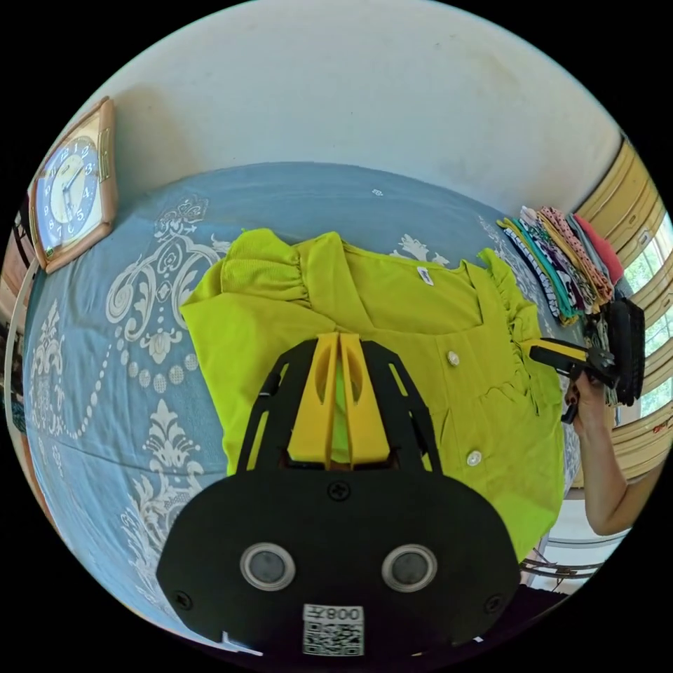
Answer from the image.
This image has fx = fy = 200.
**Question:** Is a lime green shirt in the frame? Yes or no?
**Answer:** Yes.

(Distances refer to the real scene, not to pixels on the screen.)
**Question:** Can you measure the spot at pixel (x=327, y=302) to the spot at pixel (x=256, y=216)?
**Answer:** 224 millimeters.

